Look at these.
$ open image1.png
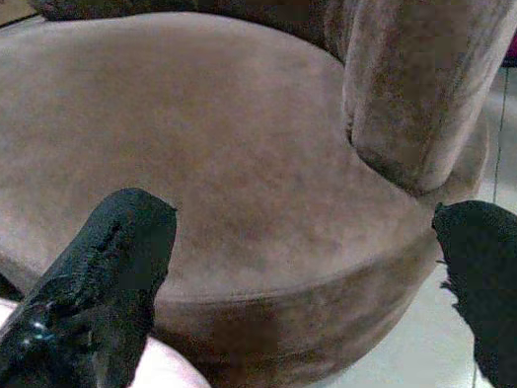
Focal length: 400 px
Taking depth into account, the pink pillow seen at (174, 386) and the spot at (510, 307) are 23 cm apart.
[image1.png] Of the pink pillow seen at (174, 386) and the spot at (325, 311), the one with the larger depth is the spot at (325, 311).
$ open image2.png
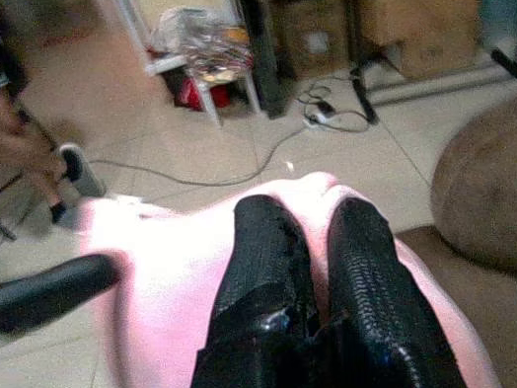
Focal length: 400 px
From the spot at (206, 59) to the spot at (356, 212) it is 170 cm.
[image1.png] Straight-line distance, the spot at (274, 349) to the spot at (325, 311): 6 cm.
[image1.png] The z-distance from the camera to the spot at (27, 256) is 34 cm.
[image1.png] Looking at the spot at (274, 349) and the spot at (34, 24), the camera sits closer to the spot at (274, 349).
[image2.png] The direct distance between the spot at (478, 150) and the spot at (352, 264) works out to 58 cm.
